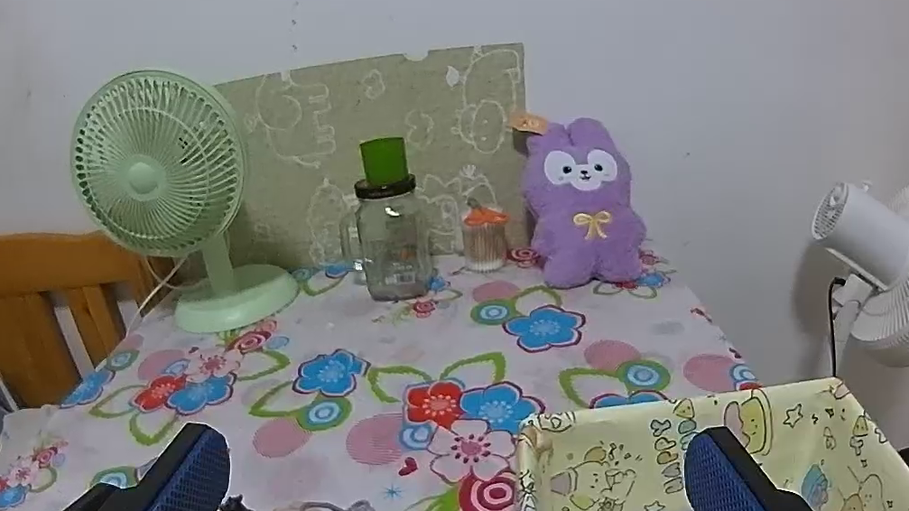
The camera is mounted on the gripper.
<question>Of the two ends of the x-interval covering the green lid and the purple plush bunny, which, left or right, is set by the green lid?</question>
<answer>left</answer>
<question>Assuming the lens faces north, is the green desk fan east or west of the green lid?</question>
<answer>west</answer>
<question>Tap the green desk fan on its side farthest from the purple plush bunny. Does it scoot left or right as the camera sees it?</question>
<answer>right</answer>
